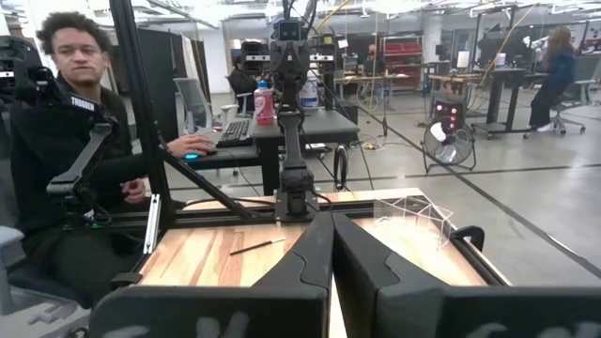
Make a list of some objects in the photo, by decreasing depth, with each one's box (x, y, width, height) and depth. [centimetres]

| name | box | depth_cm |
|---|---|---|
| gray office chair | [551, 93, 35, 42] | 439.2 |
| black desk | [472, 69, 58, 69] | 438.5 |
| black floor fan | [421, 116, 55, 58] | 346.6 |
| black keyboard | [216, 119, 36, 29] | 143.8 |

